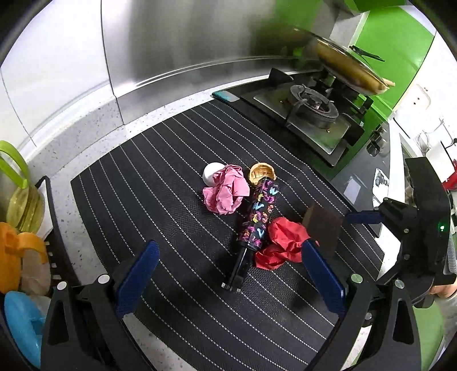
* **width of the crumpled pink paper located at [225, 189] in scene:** 5.3 cm
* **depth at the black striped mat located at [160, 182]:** 20.8 cm
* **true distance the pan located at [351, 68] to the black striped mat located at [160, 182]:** 60.1 cm
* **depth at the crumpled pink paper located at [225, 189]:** 17.0 cm
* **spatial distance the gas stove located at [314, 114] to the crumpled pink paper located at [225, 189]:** 24.9 cm
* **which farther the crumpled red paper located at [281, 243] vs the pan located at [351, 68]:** The pan
